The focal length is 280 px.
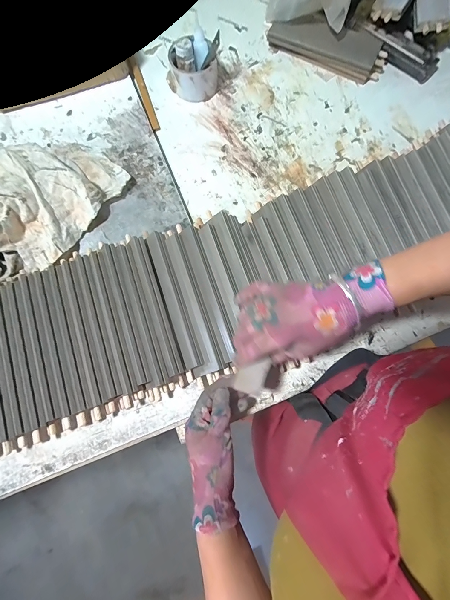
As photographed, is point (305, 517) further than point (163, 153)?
No

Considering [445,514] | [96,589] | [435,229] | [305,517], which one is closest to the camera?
[445,514]

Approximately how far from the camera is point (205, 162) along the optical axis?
50.1 cm

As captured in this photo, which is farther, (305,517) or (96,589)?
(96,589)

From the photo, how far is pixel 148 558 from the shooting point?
1232mm

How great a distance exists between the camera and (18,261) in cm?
42.8

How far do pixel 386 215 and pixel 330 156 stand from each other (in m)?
0.172

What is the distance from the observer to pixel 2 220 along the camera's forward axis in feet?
1.274

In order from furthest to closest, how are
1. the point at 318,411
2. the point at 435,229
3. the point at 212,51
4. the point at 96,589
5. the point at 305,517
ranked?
1. the point at 96,589
2. the point at 212,51
3. the point at 435,229
4. the point at 318,411
5. the point at 305,517

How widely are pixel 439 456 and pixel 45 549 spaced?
1802 mm

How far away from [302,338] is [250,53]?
598 millimetres

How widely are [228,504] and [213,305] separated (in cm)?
23.2

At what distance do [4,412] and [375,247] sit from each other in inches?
21.45

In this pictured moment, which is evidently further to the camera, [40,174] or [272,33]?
[272,33]

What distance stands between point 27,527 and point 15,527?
62 mm

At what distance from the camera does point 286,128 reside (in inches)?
20.24

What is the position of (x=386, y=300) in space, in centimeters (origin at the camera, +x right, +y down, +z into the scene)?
(15.4, 0.0, 26.3)

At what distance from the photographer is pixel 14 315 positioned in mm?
376

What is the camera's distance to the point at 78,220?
447mm

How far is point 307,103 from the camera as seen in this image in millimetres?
528

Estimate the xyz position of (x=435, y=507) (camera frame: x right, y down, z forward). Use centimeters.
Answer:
(11.8, 11.7, 15.4)

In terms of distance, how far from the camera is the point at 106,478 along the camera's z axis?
127.1 cm

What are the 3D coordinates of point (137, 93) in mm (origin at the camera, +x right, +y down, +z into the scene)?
(-165, -387, 517)
